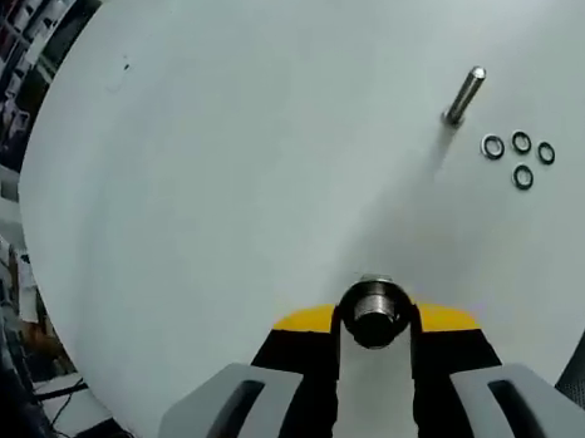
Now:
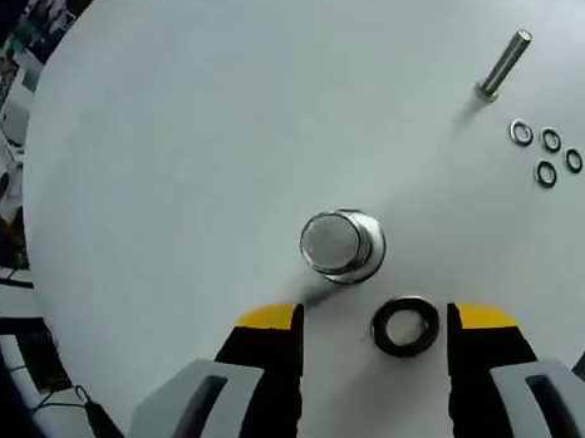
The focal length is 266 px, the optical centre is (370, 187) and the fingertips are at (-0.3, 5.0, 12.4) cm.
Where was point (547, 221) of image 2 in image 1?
[531, 220]
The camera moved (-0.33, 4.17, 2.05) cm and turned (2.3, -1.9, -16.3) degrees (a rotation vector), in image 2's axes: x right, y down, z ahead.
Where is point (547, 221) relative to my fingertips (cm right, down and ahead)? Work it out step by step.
In image 1: (531, 220)
Lens distortion: too large to triangulate
Estimated depth: about 14.5 cm
Right of the camera: about 11.6 cm
Down from the camera: about 2.2 cm
From the fingertips = (right, down, depth) - fingertips = (11.6, 2.2, 14.5) - (-0.3, 5.0, 12.4) = (11.9, -2.8, 2.1) cm
Is that point where the fingertips would close? no
